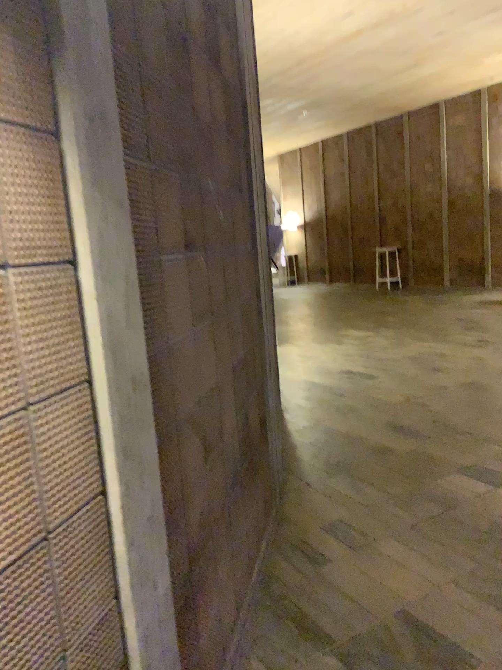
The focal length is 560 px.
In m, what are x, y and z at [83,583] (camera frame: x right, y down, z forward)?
(-0.34, 0.53, 1.15)

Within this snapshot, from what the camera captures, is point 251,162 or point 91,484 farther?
point 251,162

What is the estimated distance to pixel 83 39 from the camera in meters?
1.15

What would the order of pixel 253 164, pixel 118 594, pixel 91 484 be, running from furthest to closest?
pixel 253 164 → pixel 118 594 → pixel 91 484

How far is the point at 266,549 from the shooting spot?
2801 mm

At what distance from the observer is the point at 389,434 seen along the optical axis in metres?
4.24

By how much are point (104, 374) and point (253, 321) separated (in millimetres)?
1830

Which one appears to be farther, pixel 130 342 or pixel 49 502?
pixel 130 342

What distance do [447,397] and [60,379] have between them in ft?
14.4

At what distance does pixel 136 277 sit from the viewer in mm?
1407

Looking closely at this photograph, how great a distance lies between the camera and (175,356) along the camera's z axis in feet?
5.67

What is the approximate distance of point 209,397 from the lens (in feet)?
6.90

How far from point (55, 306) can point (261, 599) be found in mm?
1879

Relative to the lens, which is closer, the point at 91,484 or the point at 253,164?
the point at 91,484

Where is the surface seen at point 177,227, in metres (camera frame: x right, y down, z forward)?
(-0.23, -0.32, 1.81)

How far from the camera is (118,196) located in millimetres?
1302

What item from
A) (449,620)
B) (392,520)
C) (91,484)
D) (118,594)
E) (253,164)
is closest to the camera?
(91,484)

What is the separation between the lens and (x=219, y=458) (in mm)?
2197

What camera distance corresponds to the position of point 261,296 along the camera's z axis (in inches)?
125

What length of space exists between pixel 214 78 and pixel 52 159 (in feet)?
4.93

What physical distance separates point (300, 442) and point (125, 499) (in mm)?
3058

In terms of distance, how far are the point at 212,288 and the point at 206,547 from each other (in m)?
0.96

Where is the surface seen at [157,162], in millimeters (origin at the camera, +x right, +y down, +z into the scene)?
(-268, -476, 1602)
